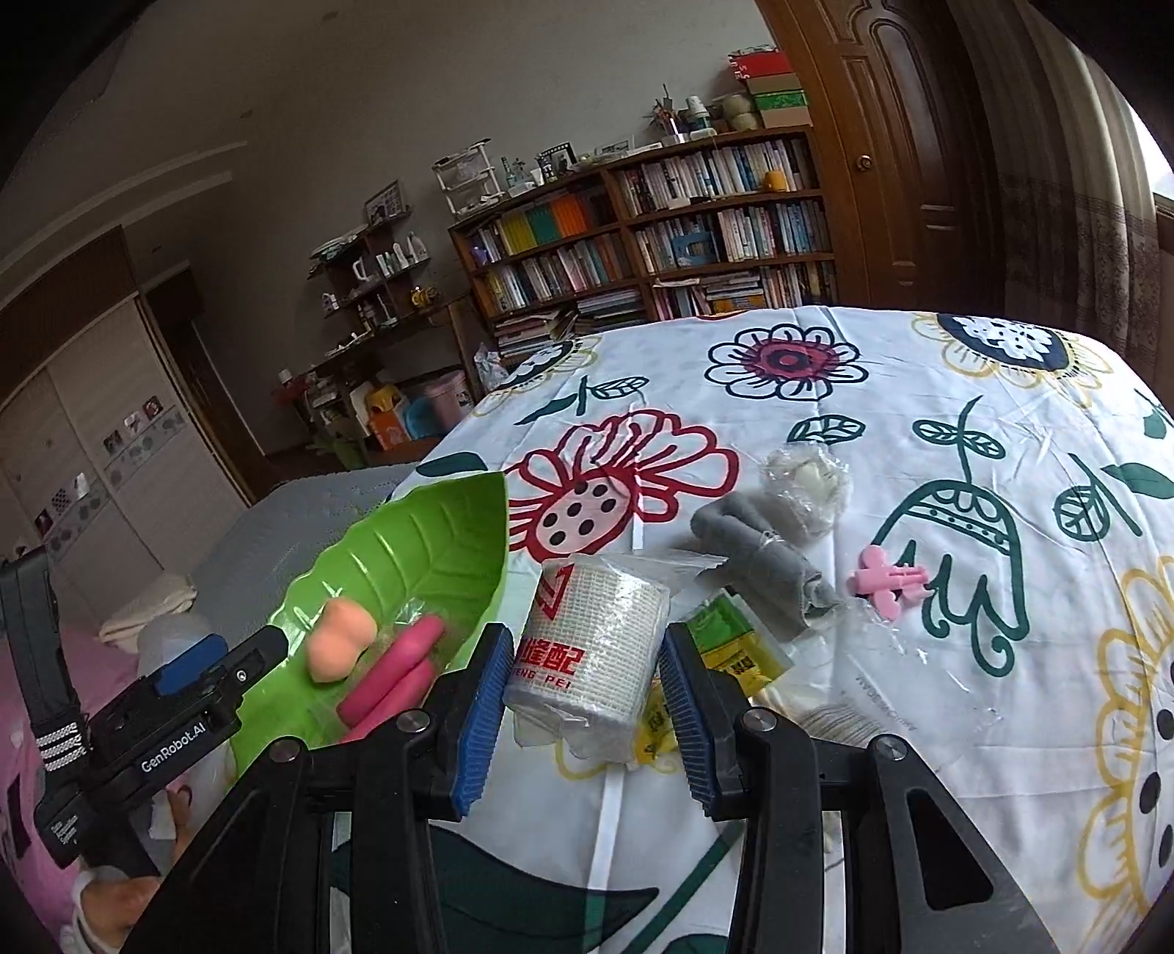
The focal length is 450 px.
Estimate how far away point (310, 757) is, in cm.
6.3
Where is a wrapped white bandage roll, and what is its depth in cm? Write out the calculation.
Pixel: (588, 646)
Edge pixels: (527, 621), (656, 662)
Span in pixels = √((656 - 527)² + (662 - 621)²) = 135 px
Actual span ≈ 3.4 cm
Depth = focal length × actual span / span in pixels = 450 × 3.4 / 135 = 11.3 cm
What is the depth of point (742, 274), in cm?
151.3
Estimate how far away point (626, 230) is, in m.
1.537
